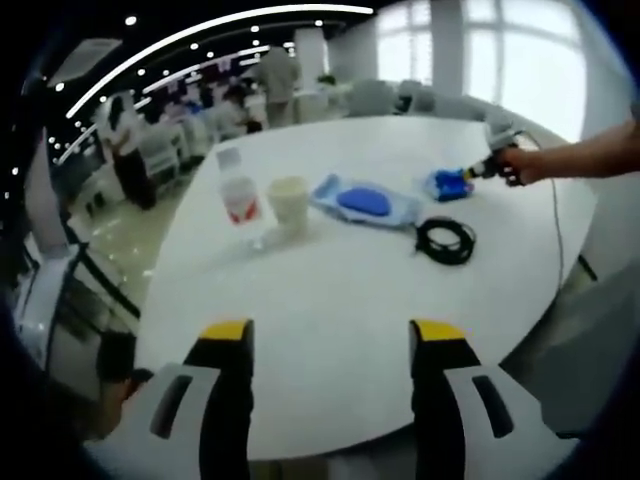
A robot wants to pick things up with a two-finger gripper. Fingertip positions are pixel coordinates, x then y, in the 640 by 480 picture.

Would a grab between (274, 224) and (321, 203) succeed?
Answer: No

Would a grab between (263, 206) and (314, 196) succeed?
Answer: Yes

